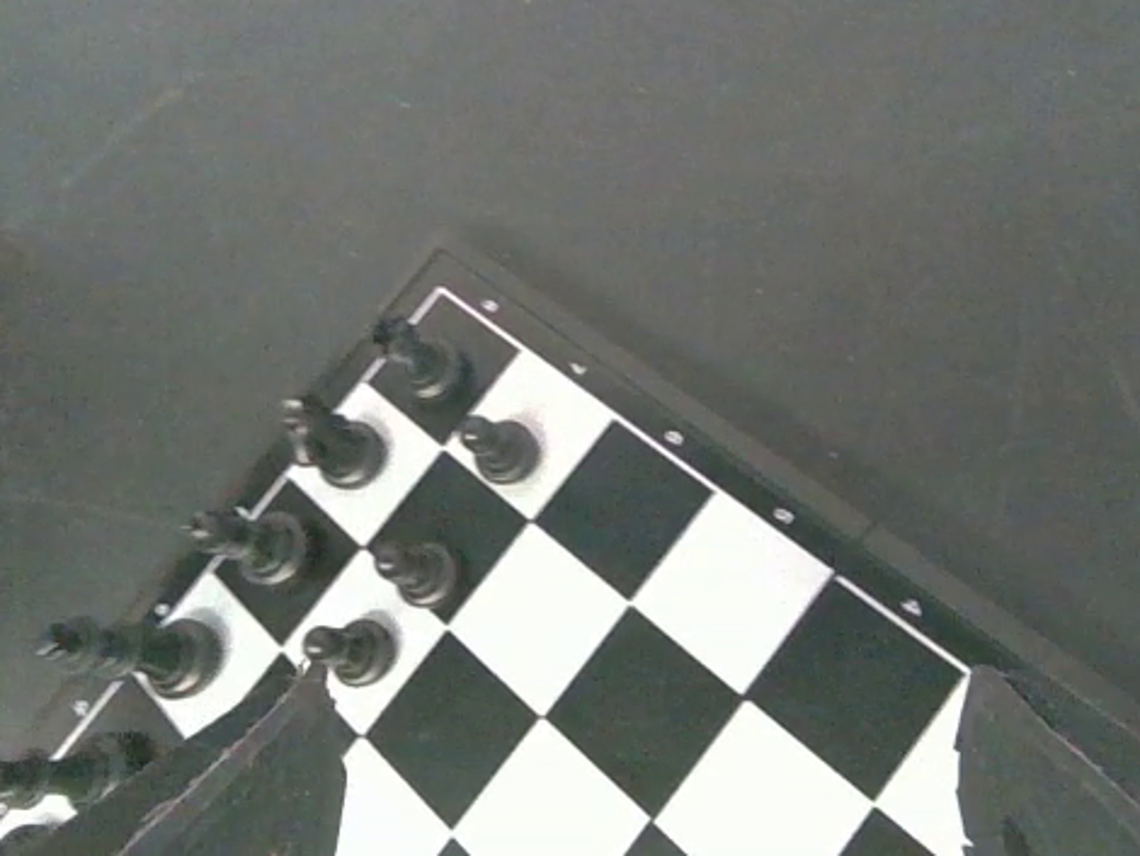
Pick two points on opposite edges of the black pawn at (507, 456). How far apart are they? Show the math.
Real size: about 1.6 cm
Edges: (487, 420), (521, 479)
Apparent size = sqrt((521 - 487)^2 + (479 - 420)^2) = 68 px
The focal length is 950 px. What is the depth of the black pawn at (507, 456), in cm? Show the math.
Distance from the camera = focal length * real size / apparent size = 950 * 1.6 / 68 = 22.4 cm
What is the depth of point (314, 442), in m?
0.222
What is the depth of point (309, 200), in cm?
30.1
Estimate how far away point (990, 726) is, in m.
0.087
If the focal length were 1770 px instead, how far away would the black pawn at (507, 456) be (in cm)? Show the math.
Distance from the camera = focal length * real size / apparent size = 1770 * 1.6 / 68 = 41.6 cm
